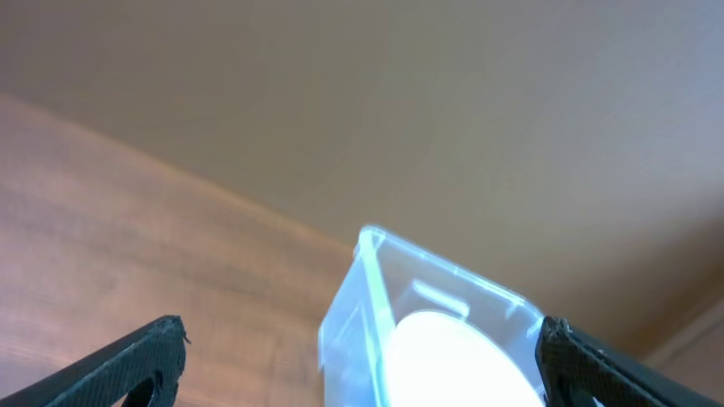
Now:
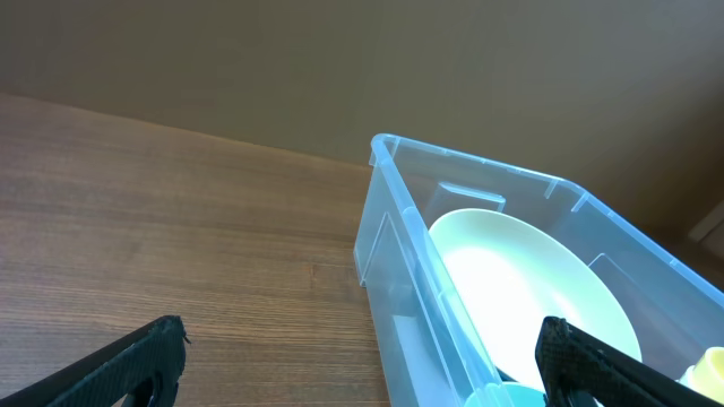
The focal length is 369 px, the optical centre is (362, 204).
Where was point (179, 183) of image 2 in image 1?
[166, 227]
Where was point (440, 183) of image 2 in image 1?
[414, 281]
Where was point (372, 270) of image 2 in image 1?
[334, 356]
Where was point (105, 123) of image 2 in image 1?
[110, 151]
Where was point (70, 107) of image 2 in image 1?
[81, 129]
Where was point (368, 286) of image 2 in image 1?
[326, 371]
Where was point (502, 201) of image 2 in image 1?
[466, 312]
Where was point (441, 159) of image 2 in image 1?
[418, 261]
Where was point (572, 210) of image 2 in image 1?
[527, 336]
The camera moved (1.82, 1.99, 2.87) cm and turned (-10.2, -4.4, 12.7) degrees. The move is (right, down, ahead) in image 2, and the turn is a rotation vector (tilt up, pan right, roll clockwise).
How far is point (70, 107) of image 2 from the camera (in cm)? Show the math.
In image 1: (81, 129)
Lens distortion: small
With the camera's turn undone = (81, 129) rotated by (10.2, 4.4, -12.7) degrees = (98, 125)
Shift in x = 98 - 70 = 28 px
Pixels from centre = 98 - 362 = -264 px
Depth = (focal length * move right - pixels from centre * move ahead) / shift = (369 * 1.82 - (-264) * 2.87) / 28 = (671.58 - (-757.68)) / 28 = 1429.26 / 28 = 51.0 cm
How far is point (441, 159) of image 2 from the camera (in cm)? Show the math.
In image 1: (418, 261)
Lens distortion: small
With the camera's turn undone = (418, 261) rotated by (10.2, 4.4, -12.7) degrees = (451, 179)
Shift in y = 179 - 159 = 20 px
Pixels from centre = 179 - 204 = -25 px
Depth = (focal length * move down - pixels from centre * move ahead) / shift = (369 * 1.99 - (-25) * 2.87) / 20 = (734.31 - (-71.75)) / 20 = 806.06 / 20 = 40.3 cm
